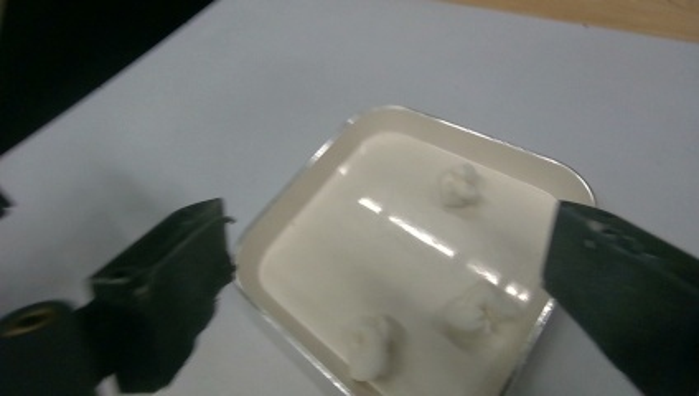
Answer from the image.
How far off is point (328, 296) from whoever took this picture (cm)?
19.1
Measure how far point (574, 306) and point (167, 50) are from each other. Measure in cm.
46.1
Point (167, 50) vs point (574, 306): is the first one farther from the camera? Reply YES or NO.
YES
the depth at point (93, 190) (cm)?
29.7
Give me the depth of point (98, 180). Measure in cm.
30.3
